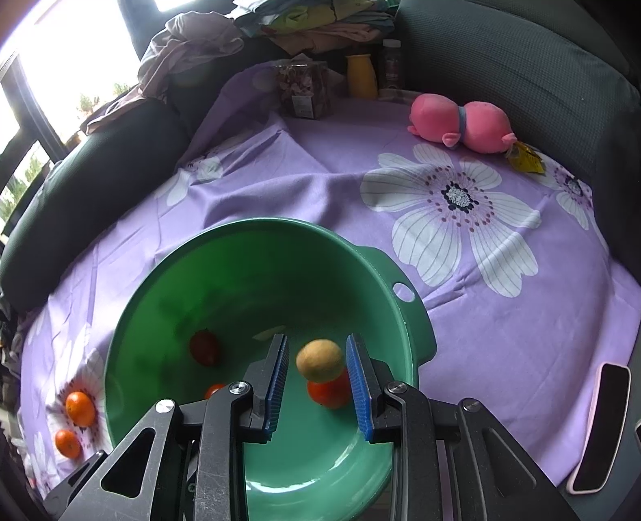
<question>how about the pink plush toy at (459, 120), is it farther than 20 cm from the camera
A. Yes B. No</question>
<answer>A.</answer>
<question>Which is the far one, the spot at pixel (182, 166) or the spot at pixel (483, 259)?
A. the spot at pixel (182, 166) B. the spot at pixel (483, 259)</question>
<answer>A.</answer>
<question>Now determine: the spot at pixel (200, 395) or the spot at pixel (160, 252), which is farther from the camera?
A. the spot at pixel (160, 252) B. the spot at pixel (200, 395)</question>
<answer>A.</answer>
